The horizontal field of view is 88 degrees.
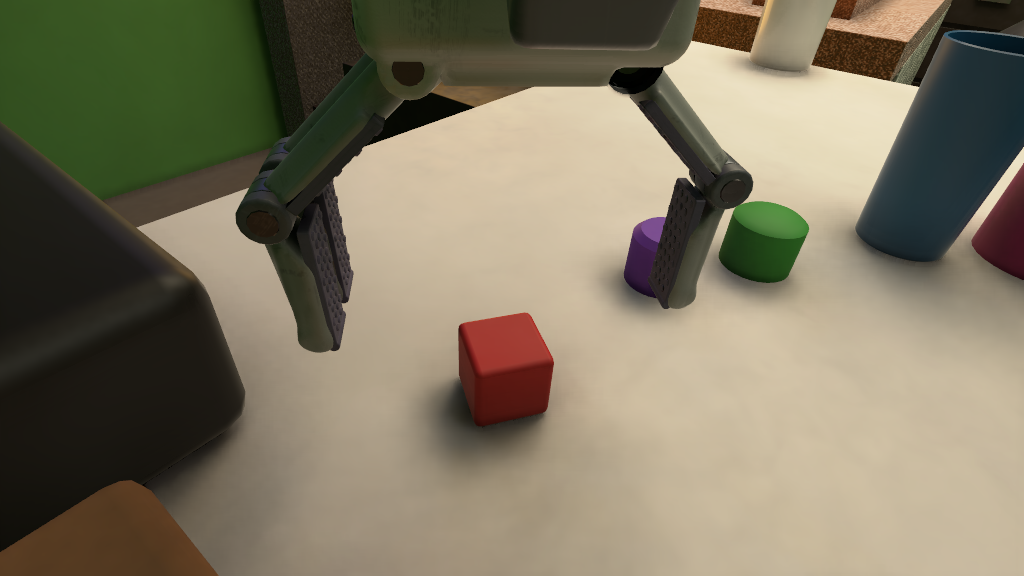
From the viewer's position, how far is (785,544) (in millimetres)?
195

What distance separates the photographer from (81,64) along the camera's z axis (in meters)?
1.601

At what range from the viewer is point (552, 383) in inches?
9.90

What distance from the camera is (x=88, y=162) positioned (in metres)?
1.717

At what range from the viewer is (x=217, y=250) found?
0.323 metres

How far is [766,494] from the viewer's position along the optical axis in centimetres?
21.1

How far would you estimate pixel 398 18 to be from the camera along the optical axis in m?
0.119

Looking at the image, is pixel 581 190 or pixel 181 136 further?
pixel 181 136

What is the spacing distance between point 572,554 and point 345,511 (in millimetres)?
84

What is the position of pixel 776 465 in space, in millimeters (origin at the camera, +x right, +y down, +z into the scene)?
(111, 74, 222)

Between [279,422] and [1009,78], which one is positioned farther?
[1009,78]

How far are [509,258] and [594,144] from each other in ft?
0.678

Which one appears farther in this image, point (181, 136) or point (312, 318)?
point (181, 136)

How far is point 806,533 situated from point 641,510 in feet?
0.202

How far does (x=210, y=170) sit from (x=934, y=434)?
7.454 feet

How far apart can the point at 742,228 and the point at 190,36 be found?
2092 mm

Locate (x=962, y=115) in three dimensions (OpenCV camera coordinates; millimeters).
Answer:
(255, -98, 299)

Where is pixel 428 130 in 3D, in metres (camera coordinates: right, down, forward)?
(-0.078, -0.147, 0.493)

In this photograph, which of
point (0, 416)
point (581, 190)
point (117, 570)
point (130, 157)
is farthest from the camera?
point (130, 157)

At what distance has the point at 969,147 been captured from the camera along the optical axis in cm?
30.4

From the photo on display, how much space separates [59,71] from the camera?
1567mm

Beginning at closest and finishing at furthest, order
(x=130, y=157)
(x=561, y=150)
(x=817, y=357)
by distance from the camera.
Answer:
(x=817, y=357)
(x=561, y=150)
(x=130, y=157)

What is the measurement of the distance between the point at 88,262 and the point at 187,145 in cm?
210.8
